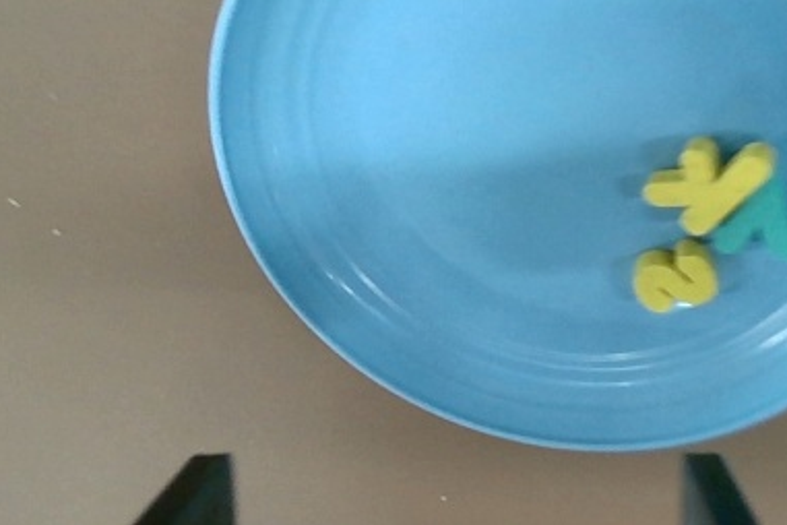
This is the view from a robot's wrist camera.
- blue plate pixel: x=461, y=40
